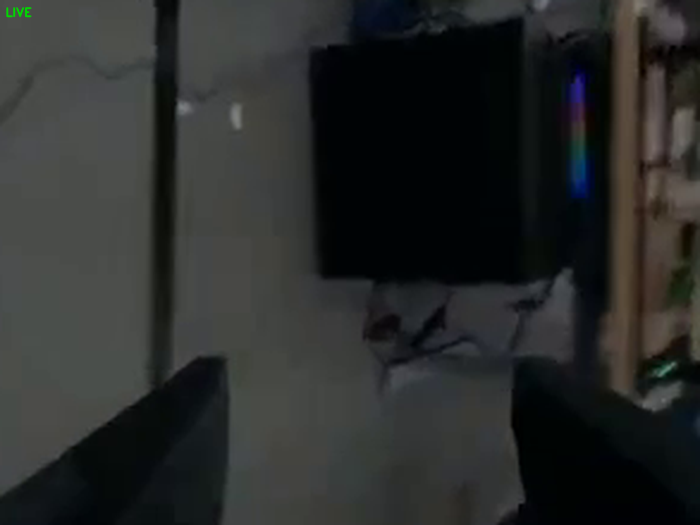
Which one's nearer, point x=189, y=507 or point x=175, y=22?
Point x=189, y=507.
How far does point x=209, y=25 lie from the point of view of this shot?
~1.66 m.
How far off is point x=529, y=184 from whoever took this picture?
~1.85 m.
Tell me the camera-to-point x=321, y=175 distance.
~2.07 m.
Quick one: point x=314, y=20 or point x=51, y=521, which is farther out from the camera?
Point x=314, y=20.
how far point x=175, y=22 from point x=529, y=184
~0.88 m.
